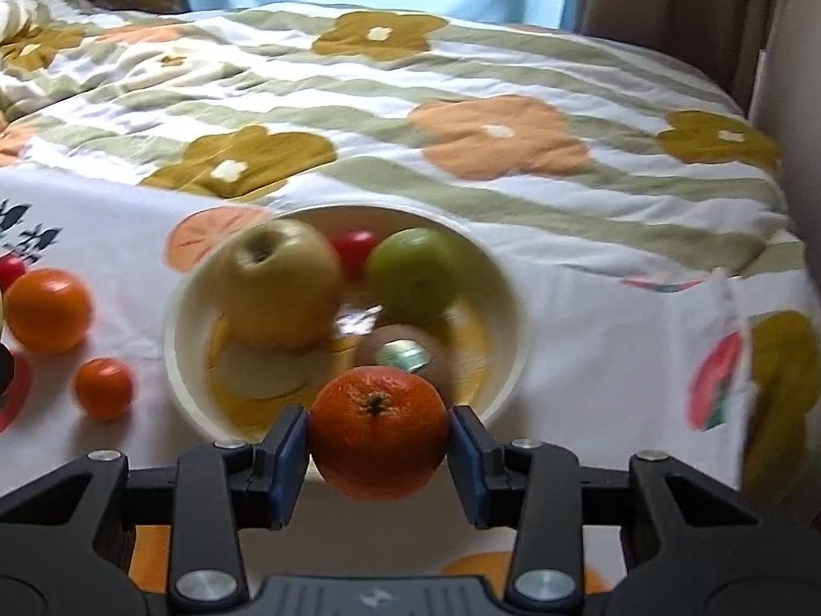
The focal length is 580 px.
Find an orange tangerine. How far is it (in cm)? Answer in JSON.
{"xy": [378, 433], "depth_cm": 12.3}
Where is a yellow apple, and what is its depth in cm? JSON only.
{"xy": [277, 290], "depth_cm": 29.1}
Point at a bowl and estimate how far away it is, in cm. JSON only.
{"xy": [509, 302], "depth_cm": 31.5}
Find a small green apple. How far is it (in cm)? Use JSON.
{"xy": [417, 275], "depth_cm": 31.2}
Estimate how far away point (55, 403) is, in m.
0.303
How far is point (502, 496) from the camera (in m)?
0.096
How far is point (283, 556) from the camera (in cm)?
24.1
